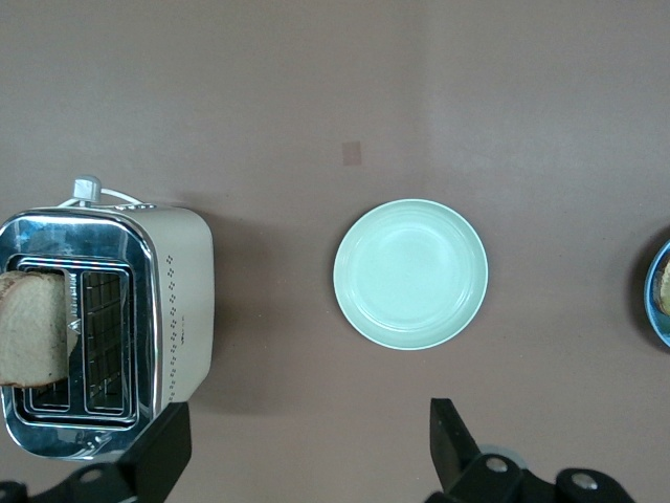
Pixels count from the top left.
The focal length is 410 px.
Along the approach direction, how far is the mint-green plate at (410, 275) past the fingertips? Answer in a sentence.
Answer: It's 0.376 m.
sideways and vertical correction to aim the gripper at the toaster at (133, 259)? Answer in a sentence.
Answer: Shift 0.174 m left and 0.042 m up.
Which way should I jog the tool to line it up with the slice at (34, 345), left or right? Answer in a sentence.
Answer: I'm going with left.
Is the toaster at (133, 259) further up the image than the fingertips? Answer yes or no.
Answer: Yes.
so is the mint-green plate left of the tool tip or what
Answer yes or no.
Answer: No
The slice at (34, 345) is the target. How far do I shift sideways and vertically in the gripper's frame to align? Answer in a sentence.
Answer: It's 0.263 m left and 0.035 m down.
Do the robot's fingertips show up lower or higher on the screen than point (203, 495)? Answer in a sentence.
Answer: The robot's fingertips are higher in the picture.
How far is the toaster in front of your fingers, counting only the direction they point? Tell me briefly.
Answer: 0.203 m forward.
